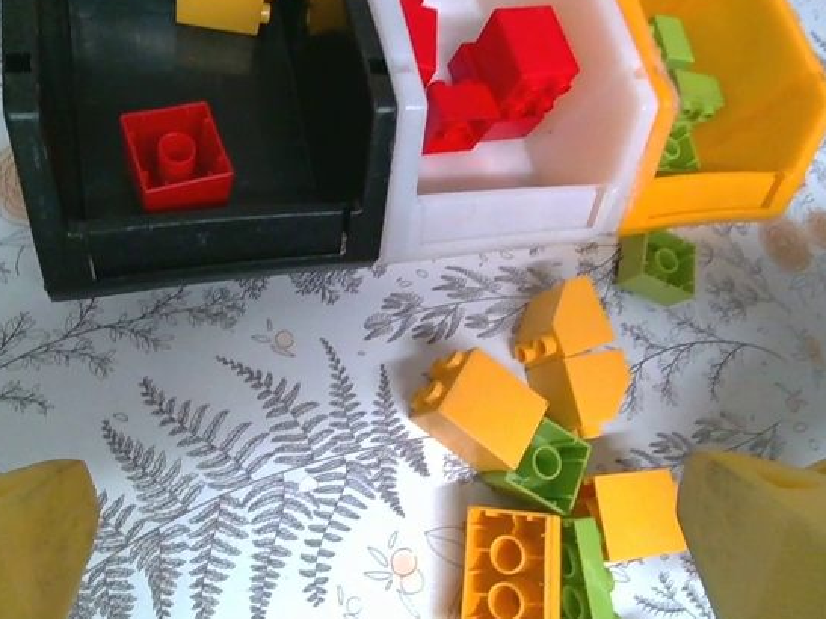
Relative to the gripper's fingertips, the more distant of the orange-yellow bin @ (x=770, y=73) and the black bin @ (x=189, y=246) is the orange-yellow bin.
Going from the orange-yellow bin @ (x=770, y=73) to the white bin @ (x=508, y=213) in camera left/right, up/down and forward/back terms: 0.153 metres to the left, 0.080 metres down and 0.057 metres back.
